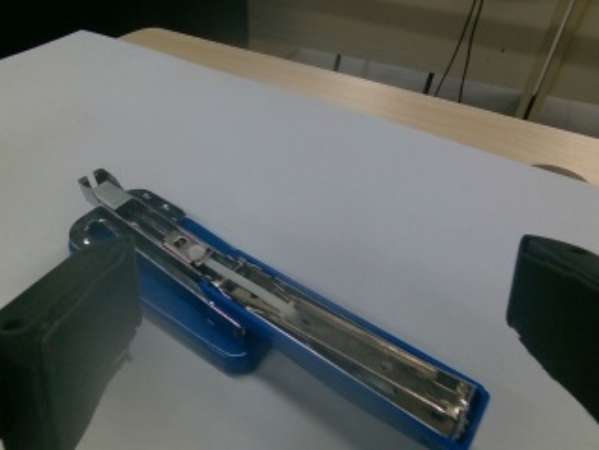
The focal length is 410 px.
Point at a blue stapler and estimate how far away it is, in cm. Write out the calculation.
Position in the image: (229, 304)
Endpoints: (239, 373), (293, 281)
Size in pixels = sqrt((293 - 239)^2 + (373 - 281)^2) = 107 px
Actual size ≈ 4.6 cm
Depth = focal length * actual size / size in pixels = 410 * 4.6 / 107 = 17.6 cm
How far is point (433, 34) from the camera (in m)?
1.232
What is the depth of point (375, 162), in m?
0.284
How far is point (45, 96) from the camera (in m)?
0.380
